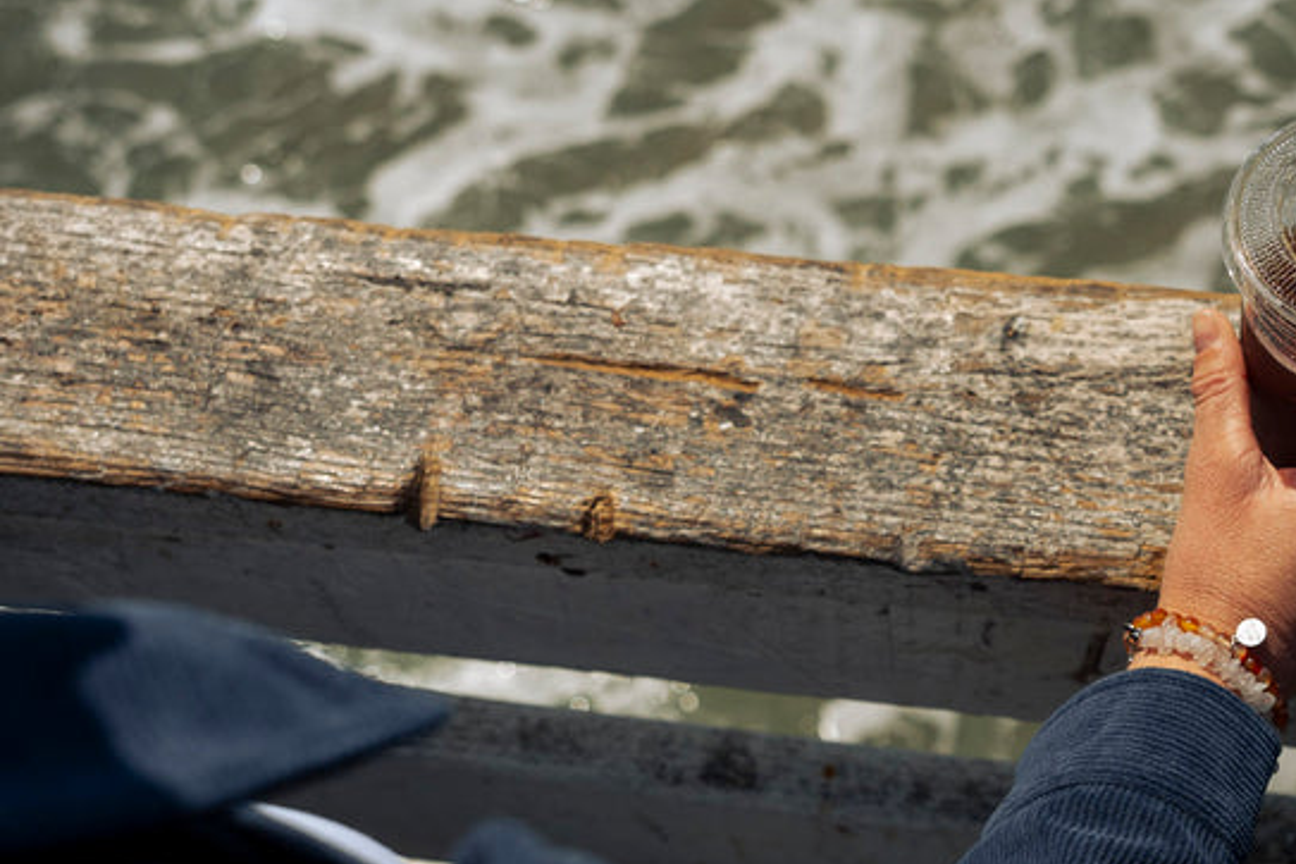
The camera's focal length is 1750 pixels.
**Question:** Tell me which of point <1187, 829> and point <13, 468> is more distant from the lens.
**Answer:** point <13, 468>

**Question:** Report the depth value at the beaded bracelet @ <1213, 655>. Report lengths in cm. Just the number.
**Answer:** 51.6

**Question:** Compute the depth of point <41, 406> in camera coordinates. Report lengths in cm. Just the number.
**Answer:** 57.4

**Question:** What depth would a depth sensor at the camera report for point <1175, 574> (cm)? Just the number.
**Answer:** 52.9

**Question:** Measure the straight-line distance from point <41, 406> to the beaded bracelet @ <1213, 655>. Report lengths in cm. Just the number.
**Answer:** 38.6

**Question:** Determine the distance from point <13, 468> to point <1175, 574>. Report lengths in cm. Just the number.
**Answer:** 37.3

